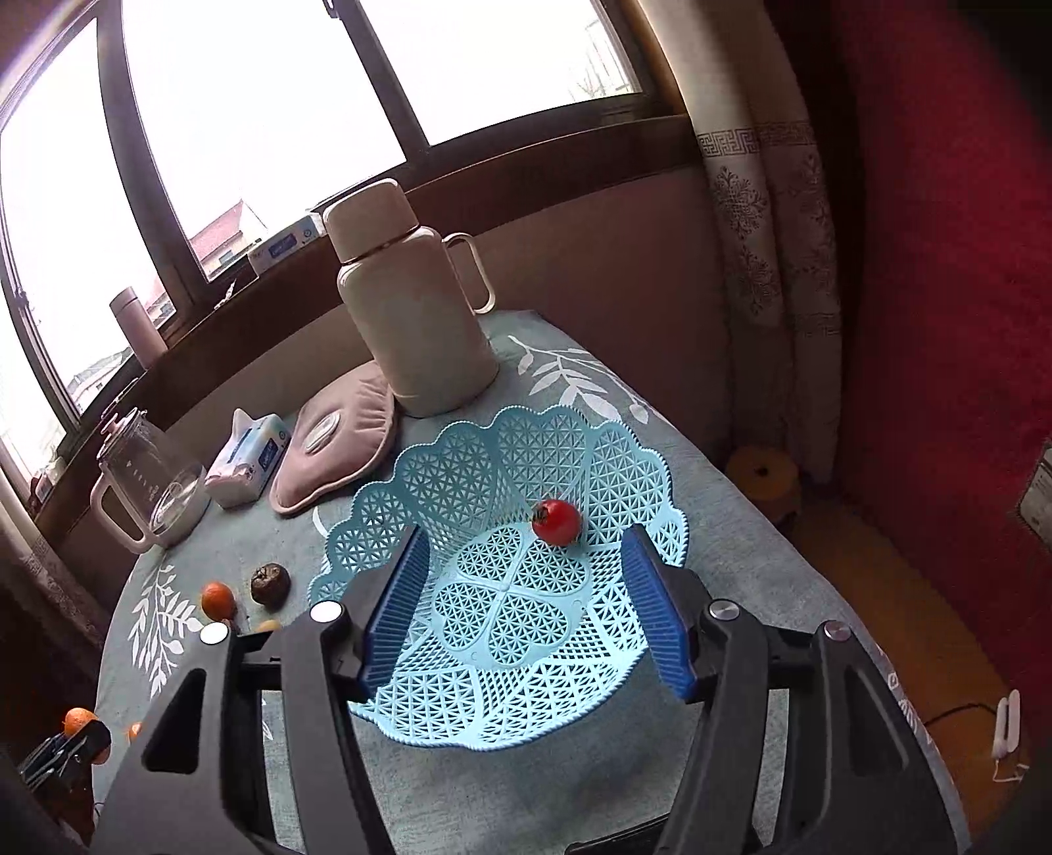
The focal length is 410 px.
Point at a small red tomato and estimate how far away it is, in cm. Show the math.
Pixel: (556, 521)
Edge pixels: (531, 523), (582, 523)
Size in the image = 582 − 531 = 51 px
True size ≈ 3.2 cm
Depth = focal length × true size ÷ size in the image = 410 × 3.2 ÷ 51 = 25.7 cm
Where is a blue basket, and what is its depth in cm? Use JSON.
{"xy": [592, 698], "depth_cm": 12.7}
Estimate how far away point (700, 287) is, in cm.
78.1
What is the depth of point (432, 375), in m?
0.406
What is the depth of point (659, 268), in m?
0.732
